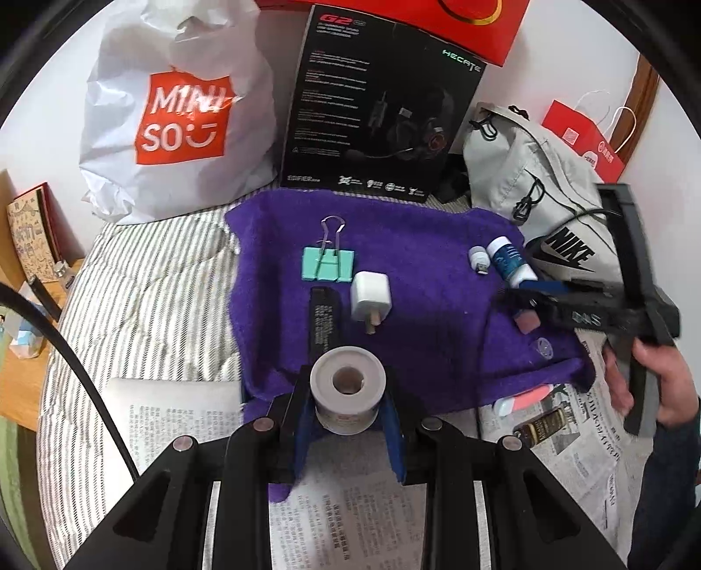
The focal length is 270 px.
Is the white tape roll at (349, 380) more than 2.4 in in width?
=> no
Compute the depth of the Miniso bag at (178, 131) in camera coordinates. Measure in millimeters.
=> The depth is 153 mm.
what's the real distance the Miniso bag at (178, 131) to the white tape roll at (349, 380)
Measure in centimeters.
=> They're about 22.4 cm apart.
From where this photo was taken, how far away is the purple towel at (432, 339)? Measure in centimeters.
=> Estimated at 21.6 cm.
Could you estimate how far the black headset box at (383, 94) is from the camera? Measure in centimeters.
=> It's about 22.5 cm away.
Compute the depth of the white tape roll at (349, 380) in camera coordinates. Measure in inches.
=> Roughly 4.2 in.
